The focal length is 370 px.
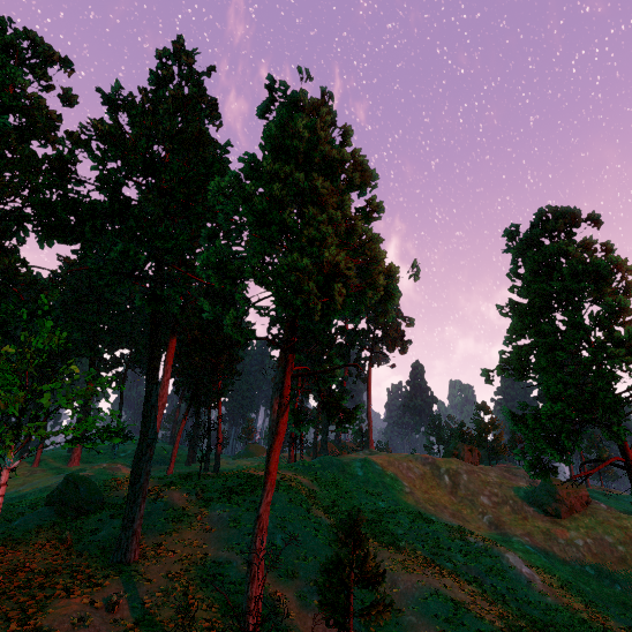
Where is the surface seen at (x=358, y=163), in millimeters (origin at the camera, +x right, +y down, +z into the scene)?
(1800, -6444, 15957)

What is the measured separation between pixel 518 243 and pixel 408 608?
2131 cm

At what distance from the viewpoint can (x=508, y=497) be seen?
130 feet

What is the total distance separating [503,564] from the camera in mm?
27750

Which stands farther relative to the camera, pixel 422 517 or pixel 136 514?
pixel 422 517

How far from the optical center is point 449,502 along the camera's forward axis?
3872cm

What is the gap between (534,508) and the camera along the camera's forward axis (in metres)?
38.4

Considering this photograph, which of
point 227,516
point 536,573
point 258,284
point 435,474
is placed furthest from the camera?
point 435,474

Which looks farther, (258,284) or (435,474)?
(435,474)

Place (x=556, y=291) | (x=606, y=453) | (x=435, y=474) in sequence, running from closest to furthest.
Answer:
1. (x=556, y=291)
2. (x=435, y=474)
3. (x=606, y=453)

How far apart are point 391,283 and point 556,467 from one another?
11136 millimetres

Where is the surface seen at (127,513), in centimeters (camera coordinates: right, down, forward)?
(-974, 1025, 1876)

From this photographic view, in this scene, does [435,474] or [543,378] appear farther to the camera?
[435,474]

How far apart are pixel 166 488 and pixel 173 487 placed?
2199mm

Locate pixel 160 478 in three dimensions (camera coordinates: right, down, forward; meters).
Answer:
(-12.68, 13.30, 29.80)

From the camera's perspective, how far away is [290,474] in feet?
108

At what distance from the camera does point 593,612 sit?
24.9 m

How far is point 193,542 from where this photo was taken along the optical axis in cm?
2027

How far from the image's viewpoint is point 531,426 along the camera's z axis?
1669cm

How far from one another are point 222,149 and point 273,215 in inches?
379

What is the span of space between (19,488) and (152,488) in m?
22.9

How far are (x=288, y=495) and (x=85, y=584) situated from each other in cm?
1371

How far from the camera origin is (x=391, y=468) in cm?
4197
